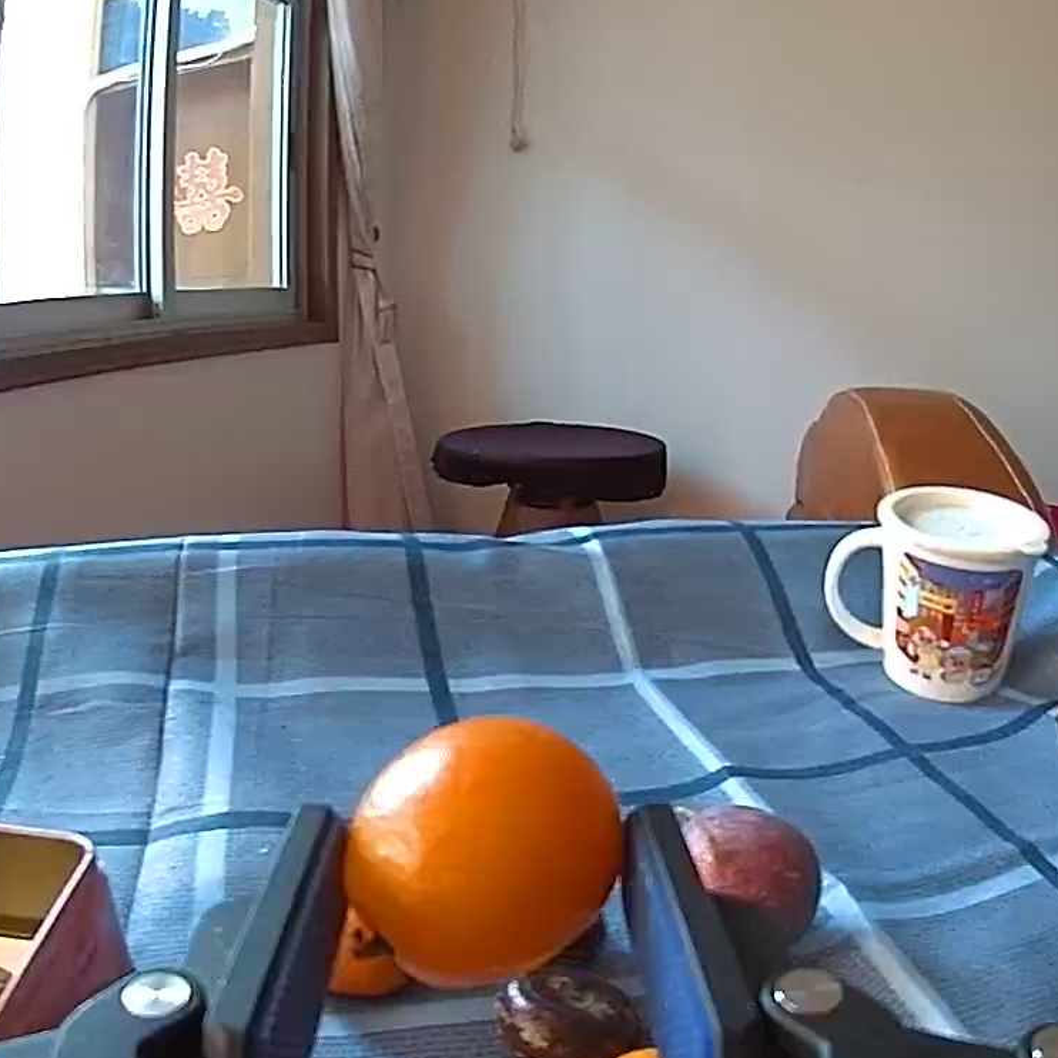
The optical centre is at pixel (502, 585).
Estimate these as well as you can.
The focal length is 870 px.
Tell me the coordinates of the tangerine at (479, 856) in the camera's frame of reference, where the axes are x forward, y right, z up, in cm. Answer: (10.3, 0.0, -3.0)
